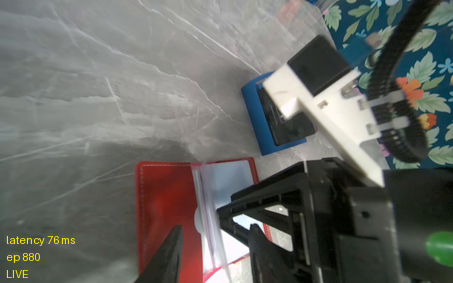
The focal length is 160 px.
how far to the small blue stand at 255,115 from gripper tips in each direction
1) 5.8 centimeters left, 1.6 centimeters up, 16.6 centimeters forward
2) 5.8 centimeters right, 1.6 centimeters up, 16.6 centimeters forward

2

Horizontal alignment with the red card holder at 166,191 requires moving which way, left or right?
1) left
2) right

1

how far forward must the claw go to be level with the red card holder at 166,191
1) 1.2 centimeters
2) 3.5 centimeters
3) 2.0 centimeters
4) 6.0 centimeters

4

